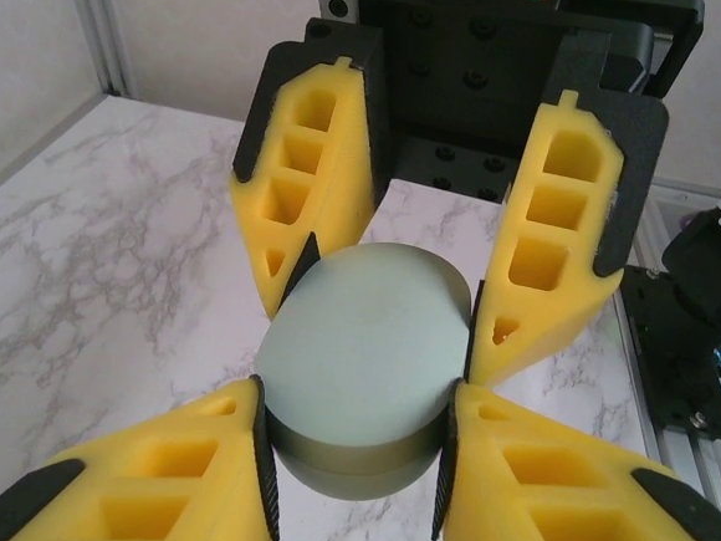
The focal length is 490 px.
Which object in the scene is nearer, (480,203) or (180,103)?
(480,203)

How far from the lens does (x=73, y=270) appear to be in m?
0.48

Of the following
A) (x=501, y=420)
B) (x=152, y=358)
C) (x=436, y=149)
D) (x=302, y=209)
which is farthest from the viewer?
(x=152, y=358)

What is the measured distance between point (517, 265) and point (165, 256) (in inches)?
18.29

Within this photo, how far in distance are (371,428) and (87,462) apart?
0.04 metres

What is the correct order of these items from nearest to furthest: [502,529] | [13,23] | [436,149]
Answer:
[502,529]
[436,149]
[13,23]

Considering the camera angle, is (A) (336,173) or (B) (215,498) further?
(A) (336,173)

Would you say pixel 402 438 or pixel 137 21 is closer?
pixel 402 438

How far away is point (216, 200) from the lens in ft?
1.89

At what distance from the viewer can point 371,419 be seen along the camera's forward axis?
8.1cm

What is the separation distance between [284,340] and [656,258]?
626mm

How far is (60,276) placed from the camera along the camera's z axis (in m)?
0.47

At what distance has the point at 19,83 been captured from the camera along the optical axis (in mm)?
595

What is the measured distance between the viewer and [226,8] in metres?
0.66

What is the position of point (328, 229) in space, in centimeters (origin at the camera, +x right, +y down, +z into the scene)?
(-0.8, -1.0, 12.5)

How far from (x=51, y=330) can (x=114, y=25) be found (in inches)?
19.74

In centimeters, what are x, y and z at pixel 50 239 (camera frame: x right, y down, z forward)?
(-32.8, -3.3, 50.6)

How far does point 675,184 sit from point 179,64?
2.496 ft

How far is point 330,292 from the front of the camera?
0.328 ft

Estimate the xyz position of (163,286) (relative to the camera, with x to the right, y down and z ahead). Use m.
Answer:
(-0.195, 0.016, 0.479)

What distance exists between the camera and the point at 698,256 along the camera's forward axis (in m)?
0.41

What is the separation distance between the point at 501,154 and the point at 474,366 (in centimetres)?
7.9

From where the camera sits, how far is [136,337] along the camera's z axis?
43.6 centimetres
